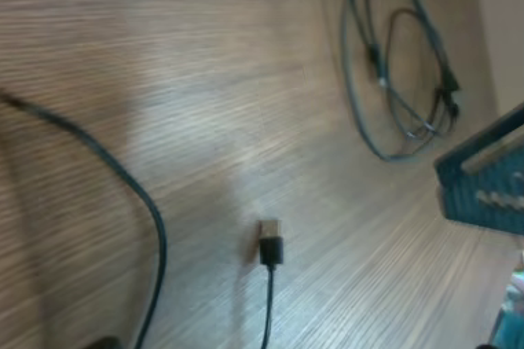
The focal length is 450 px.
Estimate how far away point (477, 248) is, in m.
0.622
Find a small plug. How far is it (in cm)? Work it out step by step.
Pixel: (270, 226)
Edges: (270, 220), (270, 269)
Apparent size = 269 - 220 = 49 px
Physical size: about 3.2 cm
Depth = focal length * physical size / apparent size = 450 * 3.2 / 49 = 29.4 cm
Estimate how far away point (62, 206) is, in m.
0.183
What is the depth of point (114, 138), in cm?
20.4
